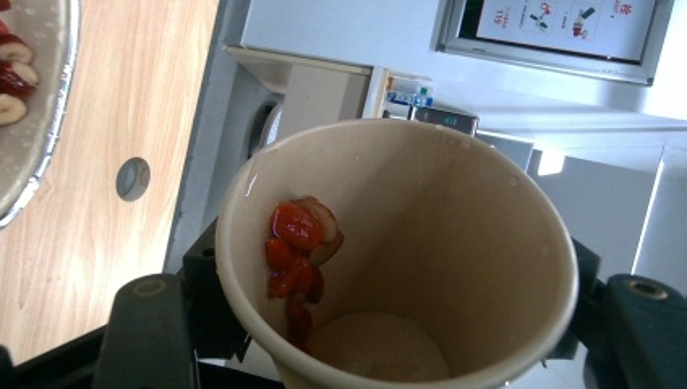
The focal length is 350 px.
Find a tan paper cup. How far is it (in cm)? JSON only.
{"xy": [443, 312], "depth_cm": 12.5}
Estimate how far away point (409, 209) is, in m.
0.12
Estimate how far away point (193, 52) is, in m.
0.43
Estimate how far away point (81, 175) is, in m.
0.32
